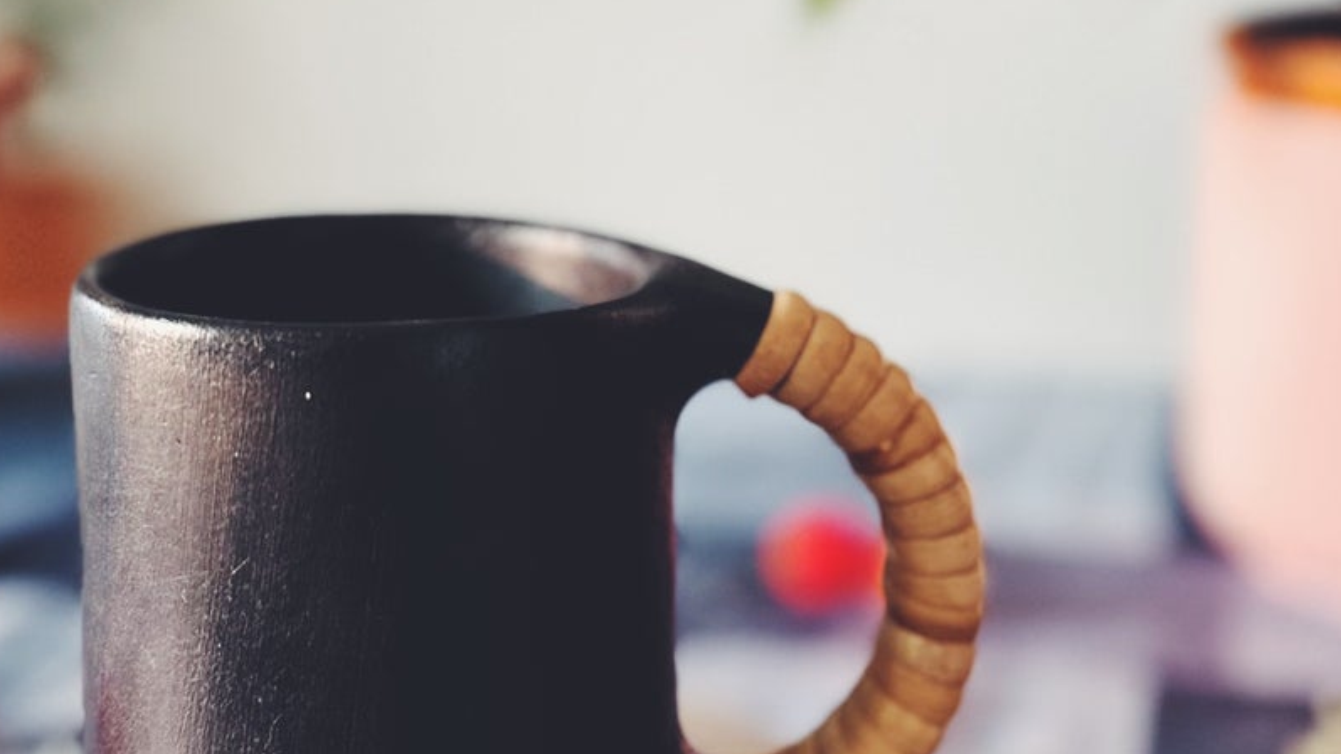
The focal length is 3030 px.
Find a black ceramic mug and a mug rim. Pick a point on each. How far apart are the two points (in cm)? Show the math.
Black ceramic mug: pixel (446, 605), depth ≈ 38.9 cm
Mug rim: pixel (376, 325), depth ≈ 38.1 cm
Offset in the image plane ≈ 3.7 cm
Depth offset = 38.9 − 38.1 = 0.8 cm
Total distance = √(offset in the image plane² + depth offset²) = √(3.7² + 0.8²) = 3.8 cm
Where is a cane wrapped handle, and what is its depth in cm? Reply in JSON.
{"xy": [921, 598], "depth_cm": 41.5}
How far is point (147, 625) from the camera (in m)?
0.402
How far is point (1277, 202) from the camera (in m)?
0.660
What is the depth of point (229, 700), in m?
0.394
